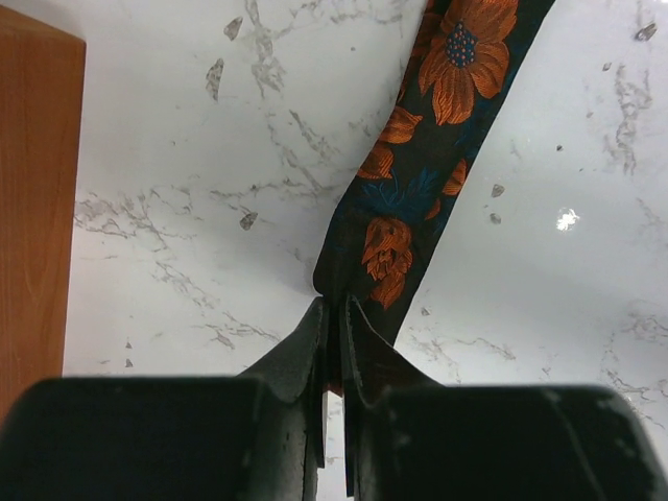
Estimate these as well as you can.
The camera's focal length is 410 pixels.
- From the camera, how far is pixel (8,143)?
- 153 mm
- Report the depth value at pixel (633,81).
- 146 mm
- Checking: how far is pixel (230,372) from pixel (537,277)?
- 167 mm
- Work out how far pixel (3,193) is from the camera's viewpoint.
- 159 mm
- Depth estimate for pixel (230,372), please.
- 230 mm
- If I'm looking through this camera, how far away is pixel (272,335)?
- 215 mm
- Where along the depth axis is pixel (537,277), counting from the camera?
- 180 mm
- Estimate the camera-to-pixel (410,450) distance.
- 33 mm
